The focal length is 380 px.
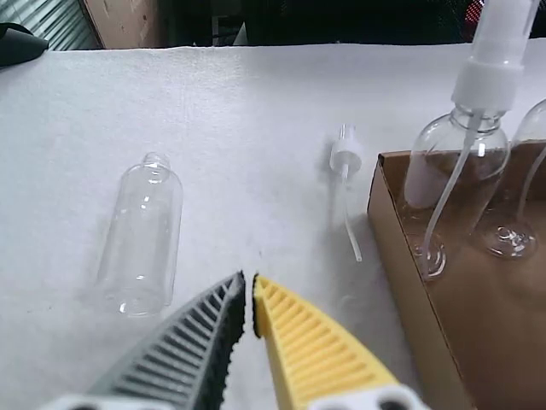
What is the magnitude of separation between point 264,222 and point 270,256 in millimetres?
28

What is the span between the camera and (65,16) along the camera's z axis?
91.1 centimetres

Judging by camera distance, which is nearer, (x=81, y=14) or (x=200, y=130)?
(x=200, y=130)

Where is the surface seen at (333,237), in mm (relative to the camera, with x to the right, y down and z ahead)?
(39, 21, 252)

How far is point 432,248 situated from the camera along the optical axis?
9.36 inches

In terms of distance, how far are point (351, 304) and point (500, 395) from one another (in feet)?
0.269

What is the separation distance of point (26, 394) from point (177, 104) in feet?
0.852

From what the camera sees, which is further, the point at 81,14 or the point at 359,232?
the point at 81,14

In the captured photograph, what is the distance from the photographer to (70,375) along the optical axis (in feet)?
0.653

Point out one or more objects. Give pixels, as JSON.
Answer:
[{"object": "box", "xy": [426, 273]}]

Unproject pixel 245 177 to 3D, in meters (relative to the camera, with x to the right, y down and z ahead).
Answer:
(-0.022, -0.022, 0.294)

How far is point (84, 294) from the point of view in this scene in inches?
9.09

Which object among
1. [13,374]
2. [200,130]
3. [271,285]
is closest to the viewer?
[271,285]

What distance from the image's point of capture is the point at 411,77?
38.0 cm

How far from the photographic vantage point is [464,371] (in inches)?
7.62

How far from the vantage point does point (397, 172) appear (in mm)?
230

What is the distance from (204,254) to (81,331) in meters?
0.080

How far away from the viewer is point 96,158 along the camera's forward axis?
316 millimetres
